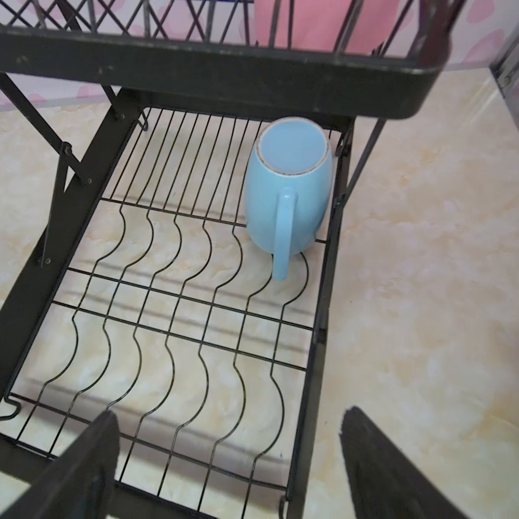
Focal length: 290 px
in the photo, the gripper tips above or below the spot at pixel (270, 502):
Above.
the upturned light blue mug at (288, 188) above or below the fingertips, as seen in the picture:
Above.
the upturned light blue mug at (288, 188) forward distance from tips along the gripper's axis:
0.162 metres.
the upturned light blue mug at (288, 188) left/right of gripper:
Right.
